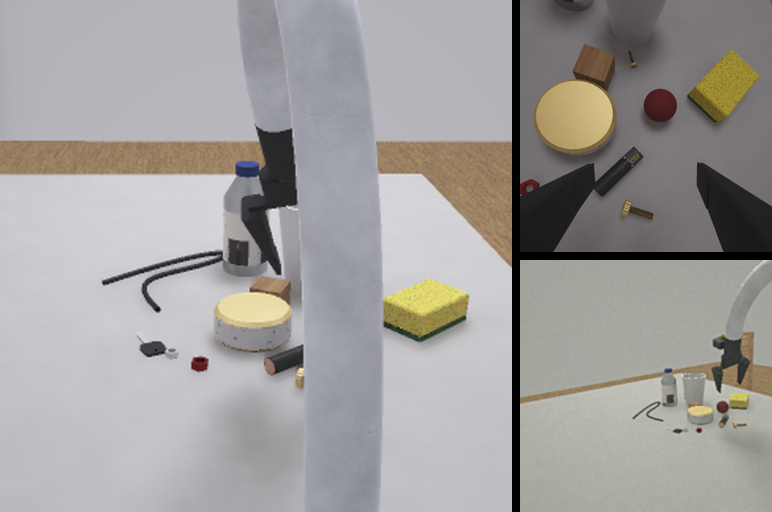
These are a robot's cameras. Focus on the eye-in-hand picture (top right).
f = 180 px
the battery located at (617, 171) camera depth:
21.1 cm.
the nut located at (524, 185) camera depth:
20.6 cm.
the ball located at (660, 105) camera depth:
21.2 cm.
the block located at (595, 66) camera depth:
21.8 cm.
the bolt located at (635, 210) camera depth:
21.0 cm.
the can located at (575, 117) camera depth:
20.2 cm.
